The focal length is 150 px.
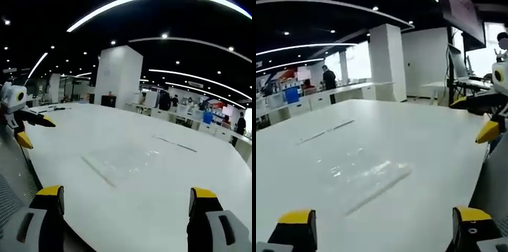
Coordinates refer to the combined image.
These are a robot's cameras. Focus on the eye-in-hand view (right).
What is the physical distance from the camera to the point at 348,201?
254mm

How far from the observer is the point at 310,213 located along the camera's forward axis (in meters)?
0.088

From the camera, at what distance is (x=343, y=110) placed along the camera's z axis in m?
1.022

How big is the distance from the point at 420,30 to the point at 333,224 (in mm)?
5447

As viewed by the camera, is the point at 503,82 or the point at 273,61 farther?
the point at 273,61

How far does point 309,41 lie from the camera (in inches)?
177.38

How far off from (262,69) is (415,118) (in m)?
6.633

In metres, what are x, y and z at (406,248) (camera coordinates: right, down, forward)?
(0.033, 0.163, 0.157)

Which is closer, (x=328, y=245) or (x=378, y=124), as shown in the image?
(x=328, y=245)

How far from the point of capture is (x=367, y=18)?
374.1cm

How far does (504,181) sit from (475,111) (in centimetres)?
15.6

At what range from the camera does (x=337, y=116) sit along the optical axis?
857 millimetres

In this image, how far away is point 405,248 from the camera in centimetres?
15.7

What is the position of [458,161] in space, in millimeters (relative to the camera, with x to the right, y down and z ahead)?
(188, 83, 338)

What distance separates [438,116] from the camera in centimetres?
69.4

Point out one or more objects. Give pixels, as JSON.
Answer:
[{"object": "clear plastic zip bag", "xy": [364, 176]}]

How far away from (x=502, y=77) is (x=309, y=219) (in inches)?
13.81

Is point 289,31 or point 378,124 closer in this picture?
point 378,124
